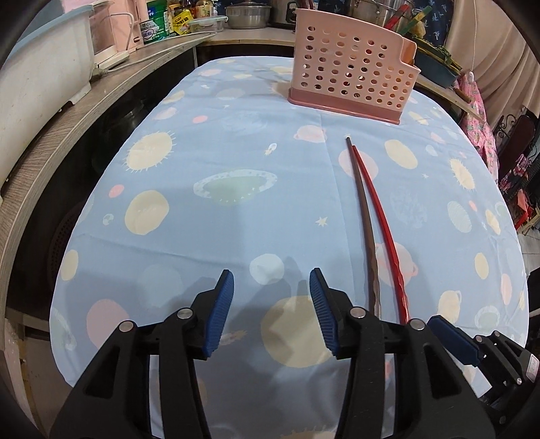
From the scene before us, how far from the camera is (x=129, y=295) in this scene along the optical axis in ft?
0.416

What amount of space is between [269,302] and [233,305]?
2.5 cm

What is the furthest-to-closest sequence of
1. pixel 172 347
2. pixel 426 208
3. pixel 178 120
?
pixel 178 120 → pixel 426 208 → pixel 172 347

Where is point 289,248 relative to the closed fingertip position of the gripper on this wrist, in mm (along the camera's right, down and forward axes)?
(15, -13, 25)

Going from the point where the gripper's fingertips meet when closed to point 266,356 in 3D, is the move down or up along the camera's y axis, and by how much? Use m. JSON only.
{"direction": "down", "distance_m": 0.056}

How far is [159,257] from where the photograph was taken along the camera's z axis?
0.478 feet

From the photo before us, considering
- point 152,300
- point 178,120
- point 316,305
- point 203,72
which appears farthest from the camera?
point 203,72

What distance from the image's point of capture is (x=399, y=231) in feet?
0.546

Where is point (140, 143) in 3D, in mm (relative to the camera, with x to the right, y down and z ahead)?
(-167, -97, 216)

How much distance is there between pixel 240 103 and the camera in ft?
0.857

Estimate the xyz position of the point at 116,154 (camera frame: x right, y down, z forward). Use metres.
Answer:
(-0.205, -0.085, 0.209)

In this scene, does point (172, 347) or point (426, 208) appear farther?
point (426, 208)

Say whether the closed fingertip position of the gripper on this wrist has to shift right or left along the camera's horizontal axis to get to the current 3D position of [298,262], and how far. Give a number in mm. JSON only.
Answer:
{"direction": "right", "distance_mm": 20}

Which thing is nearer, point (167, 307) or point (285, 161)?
point (167, 307)

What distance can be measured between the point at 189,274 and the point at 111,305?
0.078 m

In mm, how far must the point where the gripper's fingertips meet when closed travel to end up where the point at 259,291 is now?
19

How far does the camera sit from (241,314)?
129 mm

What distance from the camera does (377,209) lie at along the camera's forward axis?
0.175 metres

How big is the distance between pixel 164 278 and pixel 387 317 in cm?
17.2

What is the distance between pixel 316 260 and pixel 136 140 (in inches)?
10.25

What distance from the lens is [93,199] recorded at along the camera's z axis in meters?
0.170

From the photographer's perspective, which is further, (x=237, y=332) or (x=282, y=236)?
(x=282, y=236)

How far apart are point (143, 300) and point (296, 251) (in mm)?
125

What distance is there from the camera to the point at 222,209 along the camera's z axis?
0.171m

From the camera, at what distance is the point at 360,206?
178mm

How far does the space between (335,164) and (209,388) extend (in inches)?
8.92

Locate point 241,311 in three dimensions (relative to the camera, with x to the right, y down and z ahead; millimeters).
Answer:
(-20, 63, 130)
